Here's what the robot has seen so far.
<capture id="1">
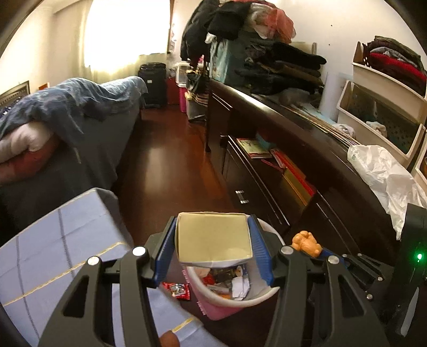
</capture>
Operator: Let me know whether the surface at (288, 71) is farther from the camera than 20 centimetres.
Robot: Yep
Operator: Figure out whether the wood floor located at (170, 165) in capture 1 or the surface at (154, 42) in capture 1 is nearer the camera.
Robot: The wood floor located at (170, 165) in capture 1
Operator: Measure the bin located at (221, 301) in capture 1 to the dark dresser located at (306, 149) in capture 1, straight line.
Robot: 37.6 centimetres
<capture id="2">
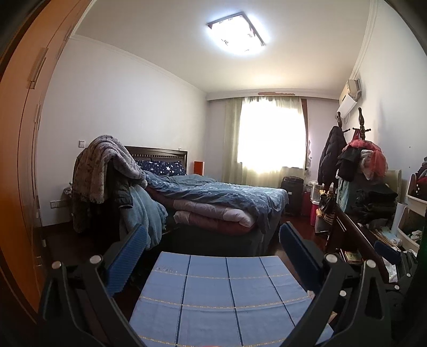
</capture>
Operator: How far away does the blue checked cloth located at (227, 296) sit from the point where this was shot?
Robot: 44.5 centimetres
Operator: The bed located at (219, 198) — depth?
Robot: 102.0 centimetres
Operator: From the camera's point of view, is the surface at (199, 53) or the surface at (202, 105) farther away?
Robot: The surface at (202, 105)
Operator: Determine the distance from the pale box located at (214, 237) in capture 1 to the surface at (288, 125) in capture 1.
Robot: 40.6 centimetres
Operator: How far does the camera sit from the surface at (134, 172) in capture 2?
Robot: 85.3 centimetres
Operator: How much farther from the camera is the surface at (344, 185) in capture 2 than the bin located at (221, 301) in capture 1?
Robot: 85.5 centimetres
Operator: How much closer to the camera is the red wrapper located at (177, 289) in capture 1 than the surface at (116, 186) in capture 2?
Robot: 20.5 centimetres
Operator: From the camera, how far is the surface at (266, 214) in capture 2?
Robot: 90.0 centimetres
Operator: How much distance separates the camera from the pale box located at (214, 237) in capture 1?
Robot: 10.3 centimetres
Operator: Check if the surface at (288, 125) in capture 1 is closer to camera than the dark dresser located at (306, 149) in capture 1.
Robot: Nope
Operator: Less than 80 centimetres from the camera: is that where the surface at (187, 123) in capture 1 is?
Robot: Nope
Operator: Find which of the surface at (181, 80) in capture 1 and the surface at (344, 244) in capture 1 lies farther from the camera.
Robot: The surface at (181, 80) in capture 1
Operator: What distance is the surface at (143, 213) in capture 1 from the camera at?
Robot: 86.0 centimetres
